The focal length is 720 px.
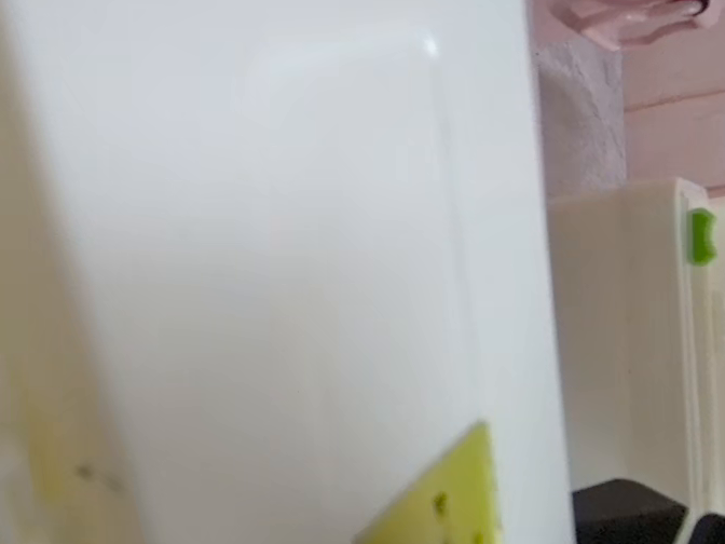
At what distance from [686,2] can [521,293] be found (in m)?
0.182

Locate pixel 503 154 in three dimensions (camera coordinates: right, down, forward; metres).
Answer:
(0.015, -0.013, 0.095)

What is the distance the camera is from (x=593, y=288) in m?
0.331

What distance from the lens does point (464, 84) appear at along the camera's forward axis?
0.287 ft

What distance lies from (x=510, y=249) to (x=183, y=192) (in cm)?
5.1

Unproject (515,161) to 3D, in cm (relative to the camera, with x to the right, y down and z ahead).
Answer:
(1.7, -1.3, 9.7)

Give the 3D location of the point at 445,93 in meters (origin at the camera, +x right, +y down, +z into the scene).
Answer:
(0.008, -0.018, 0.084)

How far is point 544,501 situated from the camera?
109mm

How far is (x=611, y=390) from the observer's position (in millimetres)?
330

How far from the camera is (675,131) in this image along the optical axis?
681 mm

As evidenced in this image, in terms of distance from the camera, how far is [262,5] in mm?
62

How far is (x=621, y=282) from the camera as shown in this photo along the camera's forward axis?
326 millimetres

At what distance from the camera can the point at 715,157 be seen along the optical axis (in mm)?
671

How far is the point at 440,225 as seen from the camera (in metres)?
0.085
